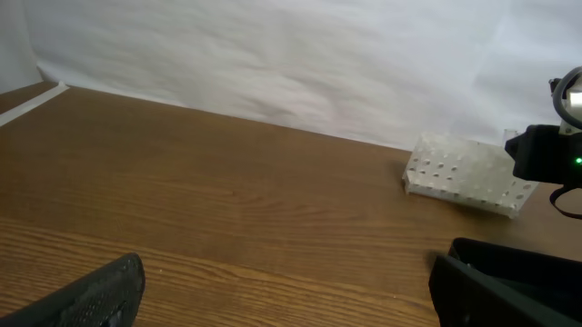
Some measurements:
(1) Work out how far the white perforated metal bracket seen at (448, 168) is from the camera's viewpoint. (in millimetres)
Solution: By my estimate, the white perforated metal bracket seen at (448, 168) is 456mm from the camera.
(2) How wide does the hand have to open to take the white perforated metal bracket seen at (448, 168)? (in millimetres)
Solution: The white perforated metal bracket seen at (448, 168) has a width of 100mm.
